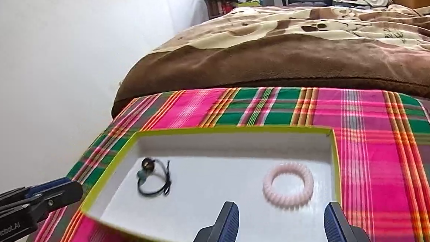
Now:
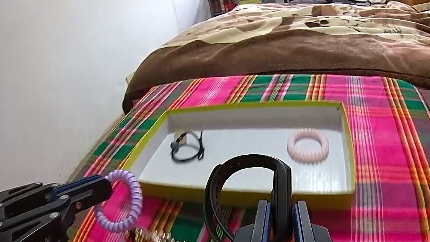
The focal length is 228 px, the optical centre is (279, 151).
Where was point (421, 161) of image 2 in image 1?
[426, 203]
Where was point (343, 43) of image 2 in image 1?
[341, 49]
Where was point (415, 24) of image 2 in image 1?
[417, 29]
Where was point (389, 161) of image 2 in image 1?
[386, 204]
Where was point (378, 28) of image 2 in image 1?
[379, 33]
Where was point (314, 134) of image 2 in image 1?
[297, 168]
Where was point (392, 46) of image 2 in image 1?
[394, 52]
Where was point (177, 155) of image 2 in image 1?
[143, 187]
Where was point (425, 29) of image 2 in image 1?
[428, 34]
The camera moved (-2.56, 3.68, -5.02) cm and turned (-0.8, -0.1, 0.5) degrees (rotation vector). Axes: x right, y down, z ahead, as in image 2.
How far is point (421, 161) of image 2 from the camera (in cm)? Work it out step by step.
Match in image 1: (426, 203)
Lens distortion: too large to triangulate
Estimated depth: about 24.2 cm
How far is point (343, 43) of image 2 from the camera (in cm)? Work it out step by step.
Match in image 1: (341, 49)
Lens distortion: too large to triangulate
Estimated depth: about 74.8 cm
